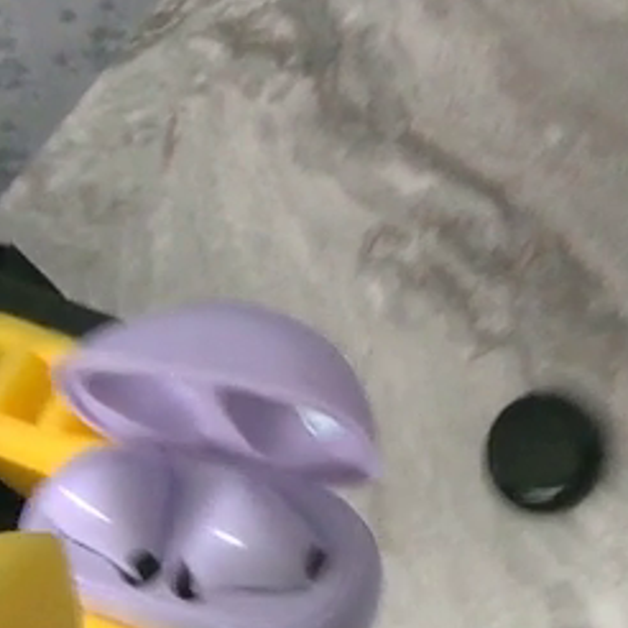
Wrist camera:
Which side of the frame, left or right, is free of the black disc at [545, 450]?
left
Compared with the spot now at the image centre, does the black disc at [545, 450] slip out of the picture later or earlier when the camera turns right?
later
